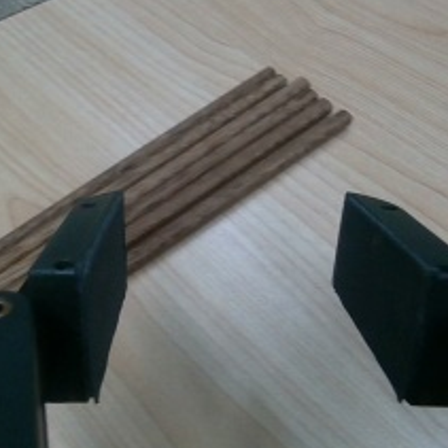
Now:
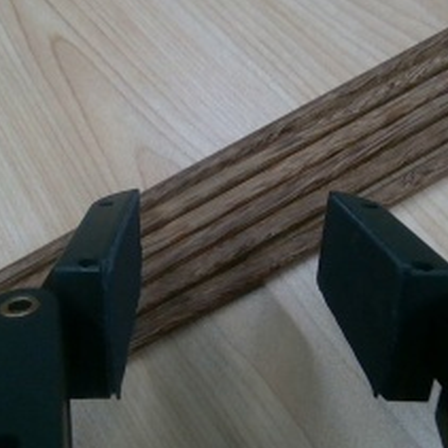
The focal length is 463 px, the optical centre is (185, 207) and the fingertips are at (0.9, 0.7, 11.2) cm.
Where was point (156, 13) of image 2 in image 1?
[26, 87]
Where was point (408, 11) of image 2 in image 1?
[235, 60]
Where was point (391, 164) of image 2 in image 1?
[211, 183]
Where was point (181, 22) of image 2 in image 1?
[48, 91]
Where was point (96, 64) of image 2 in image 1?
out of view
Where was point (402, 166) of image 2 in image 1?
[221, 184]
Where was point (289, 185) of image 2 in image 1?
[129, 211]
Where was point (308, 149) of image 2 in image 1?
[144, 181]
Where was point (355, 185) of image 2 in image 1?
[181, 204]
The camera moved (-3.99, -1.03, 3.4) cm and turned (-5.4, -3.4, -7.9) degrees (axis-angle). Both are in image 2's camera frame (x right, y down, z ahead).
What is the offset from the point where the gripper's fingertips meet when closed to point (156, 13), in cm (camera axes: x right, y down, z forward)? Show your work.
Same point in image 1: (26, 87)
Lens distortion: small
Without the rotation = (26, 87) rotated by (5.4, 3.4, 7.9) degrees = (73, 22)
Shift in x = 73 - 156 = -83 px
Pixels from centre = 73 - 185 = -112 px
Depth = (focal length * move right - pixels from centre * move ahead) / shift = (463 * (-3.99) - (-112) * 3.4) / (-83) = (-1847.37 - (-380.8)) / (-83) = -1466.57 / (-83) = 17.7 cm
Right of the camera = (x - centre x) * depth / focal length = (156 - 185) * 17.7 / 463 = -1.1 cm
Down from the camera = (y - centre y) * depth / focal length = (13 - 207) * 17.7 / 463 = -7.4 cm
From the fingertips = (right, down, depth) - fingertips = (-1.1, -7.4, 17.7) - (0.9, 0.7, 11.2) = (-2.0, -8.1, 6.5) cm
Between the fingers? no
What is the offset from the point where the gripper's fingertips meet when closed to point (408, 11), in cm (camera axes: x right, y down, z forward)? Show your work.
Same point in image 1: (235, 60)
Lens distortion: small
Without the rotation = (235, 60) rotated by (5.4, 3.4, 7.9) degrees = (289, 19)
Shift in x = 289 - 408 = -119 px
Pixels from centre = 289 - 185 = 104 px
Depth = (focal length * move right - pixels from centre * move ahead) / shift = (463 * (-3.99) - 104 * 3.4) / (-119) = (-1847.37 - 353.6) / (-119) = -2200.97 / (-119) = 18.5 cm
Right of the camera = (x - centre x) * depth / focal length = (408 - 185) * 18.5 / 463 = 8.9 cm
Down from the camera = (y - centre y) * depth / focal length = (11 - 207) * 18.5 / 463 = -7.8 cm
From the fingertips = (right, down, depth) - fingertips = (8.9, -7.8, 18.5) - (0.9, 0.7, 11.2) = (8.0, -8.5, 7.3) cm
Between the fingers? no
